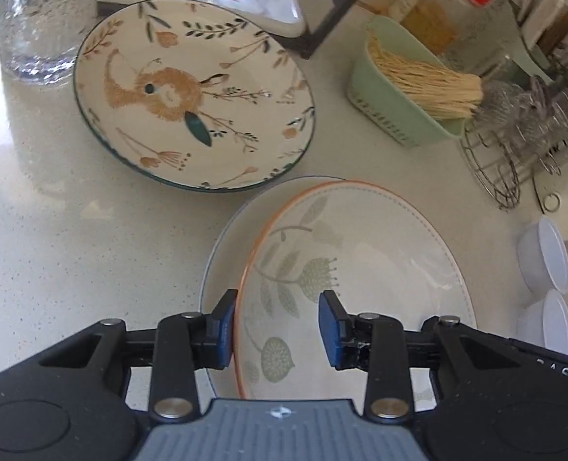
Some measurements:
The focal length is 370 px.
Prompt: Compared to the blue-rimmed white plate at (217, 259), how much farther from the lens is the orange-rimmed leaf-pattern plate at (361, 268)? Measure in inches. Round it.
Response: It's 1 inch deeper.

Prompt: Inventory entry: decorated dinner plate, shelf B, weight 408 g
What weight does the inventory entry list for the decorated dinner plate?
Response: 408 g

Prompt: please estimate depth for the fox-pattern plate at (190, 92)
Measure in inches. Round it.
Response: About 10 inches.

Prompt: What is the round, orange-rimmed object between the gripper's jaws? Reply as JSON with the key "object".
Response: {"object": "plate"}

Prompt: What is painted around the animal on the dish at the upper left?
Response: Leafy sprigs and flowers

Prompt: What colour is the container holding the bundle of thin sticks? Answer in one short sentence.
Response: The container is pale green.

